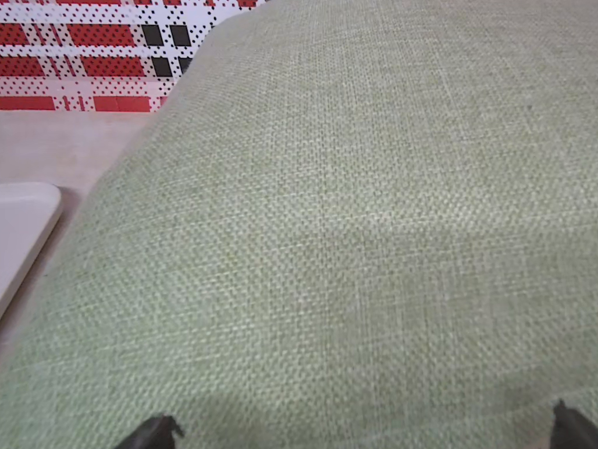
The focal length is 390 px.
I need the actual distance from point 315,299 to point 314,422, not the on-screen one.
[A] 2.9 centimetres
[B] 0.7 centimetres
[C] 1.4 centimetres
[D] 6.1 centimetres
[A]
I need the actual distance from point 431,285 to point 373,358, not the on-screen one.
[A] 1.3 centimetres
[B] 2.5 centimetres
[B]
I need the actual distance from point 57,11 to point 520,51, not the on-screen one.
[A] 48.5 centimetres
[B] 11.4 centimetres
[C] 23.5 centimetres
[A]
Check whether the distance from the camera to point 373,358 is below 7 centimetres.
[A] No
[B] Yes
[A]
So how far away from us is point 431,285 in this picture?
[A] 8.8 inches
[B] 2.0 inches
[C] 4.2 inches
[C]
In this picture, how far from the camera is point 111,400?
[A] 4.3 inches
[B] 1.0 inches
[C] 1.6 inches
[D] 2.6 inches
[A]
